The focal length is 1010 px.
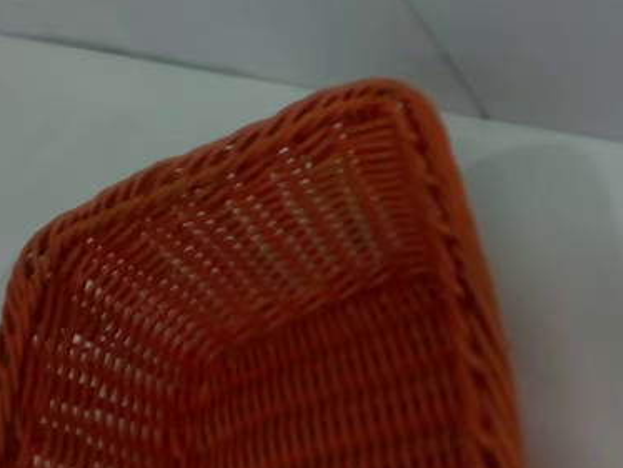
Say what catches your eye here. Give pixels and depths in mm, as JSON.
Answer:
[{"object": "basket", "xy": [312, 365], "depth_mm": 447}]

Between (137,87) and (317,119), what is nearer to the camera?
(317,119)

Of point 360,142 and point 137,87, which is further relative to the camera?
point 137,87

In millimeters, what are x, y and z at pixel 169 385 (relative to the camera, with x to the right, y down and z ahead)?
(-65, 70, 472)

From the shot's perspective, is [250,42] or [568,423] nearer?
[568,423]

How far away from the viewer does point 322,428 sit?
1.394ft

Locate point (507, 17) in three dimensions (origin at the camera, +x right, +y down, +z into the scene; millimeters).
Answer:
(76, -84, 386)

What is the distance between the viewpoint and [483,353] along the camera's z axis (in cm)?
30.9

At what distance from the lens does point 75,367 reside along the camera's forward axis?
442 millimetres

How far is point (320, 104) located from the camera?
39.5 cm

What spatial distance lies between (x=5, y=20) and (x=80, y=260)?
39.0cm

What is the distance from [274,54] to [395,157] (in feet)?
0.59

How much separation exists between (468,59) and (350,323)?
0.13m

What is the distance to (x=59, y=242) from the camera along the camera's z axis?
0.44 m

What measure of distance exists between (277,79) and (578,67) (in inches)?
9.00

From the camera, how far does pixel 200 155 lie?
0.42 metres

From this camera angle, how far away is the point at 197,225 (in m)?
0.44

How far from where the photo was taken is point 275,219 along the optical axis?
0.44 metres
